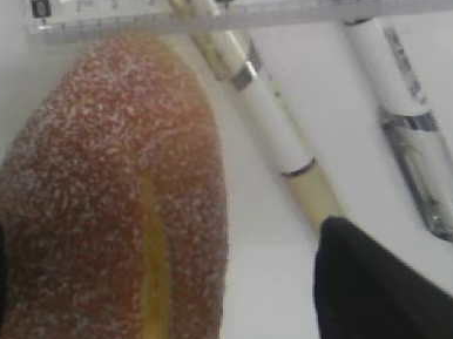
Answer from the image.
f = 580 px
- Current distance from fingertips to the bread at (x=116, y=235) (centimetres)? Just the number.
= 1.4
